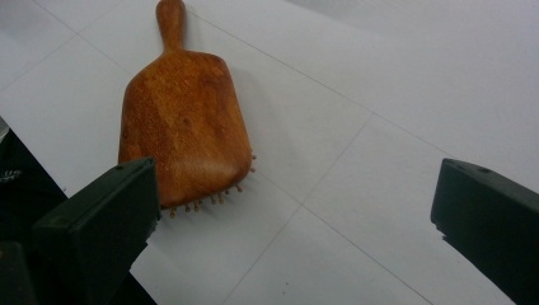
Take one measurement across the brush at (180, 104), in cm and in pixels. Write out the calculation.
Actual size ≈ 8.0 cm
Opposite edges: (121, 122), (234, 89)
Size in the image = √((234 − 121)² + (122 − 89)²) = 118 px
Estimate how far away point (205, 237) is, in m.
0.19
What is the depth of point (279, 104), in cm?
23.0
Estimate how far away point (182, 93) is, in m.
0.19
